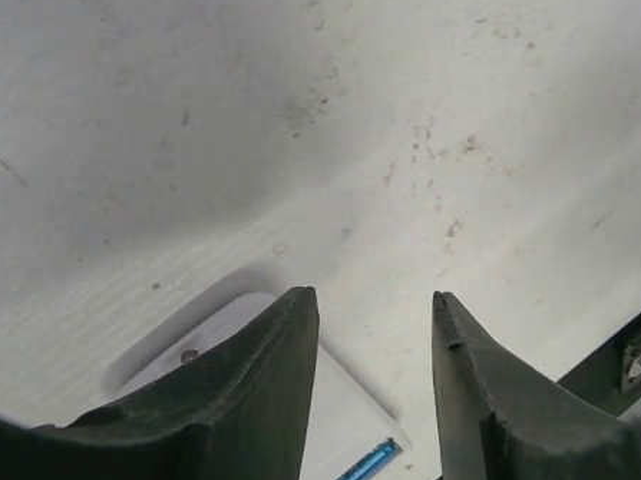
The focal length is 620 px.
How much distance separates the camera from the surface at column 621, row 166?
9.6 inches
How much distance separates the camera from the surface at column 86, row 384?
6.8 inches
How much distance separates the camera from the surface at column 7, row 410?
6.5 inches
